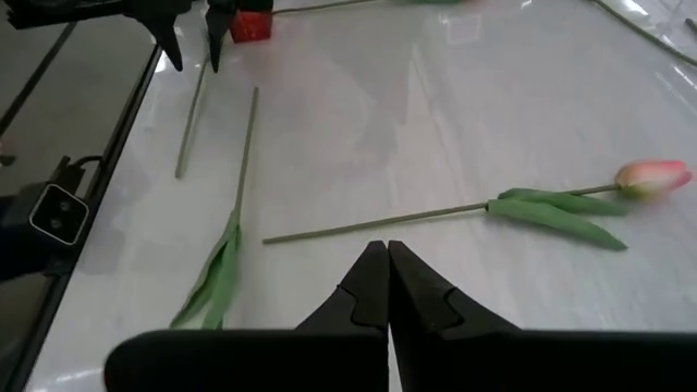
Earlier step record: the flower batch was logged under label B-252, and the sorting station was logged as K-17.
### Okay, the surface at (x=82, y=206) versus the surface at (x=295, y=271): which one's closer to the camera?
surface at (x=295, y=271)

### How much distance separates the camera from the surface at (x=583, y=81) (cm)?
35.9

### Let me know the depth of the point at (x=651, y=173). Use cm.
25.6

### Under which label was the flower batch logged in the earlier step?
The flower batch was logged under label B-252.

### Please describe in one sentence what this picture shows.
The picture shows long-stemmed artificial-looking flowers with green leaves, including a pink and cream tulip, scattered on a glossy white surface, with black gripper jaws at the bottom edge and other dark robotic equipment at the upper left.

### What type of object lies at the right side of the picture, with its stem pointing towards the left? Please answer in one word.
Tulip

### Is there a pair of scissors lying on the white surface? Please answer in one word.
No

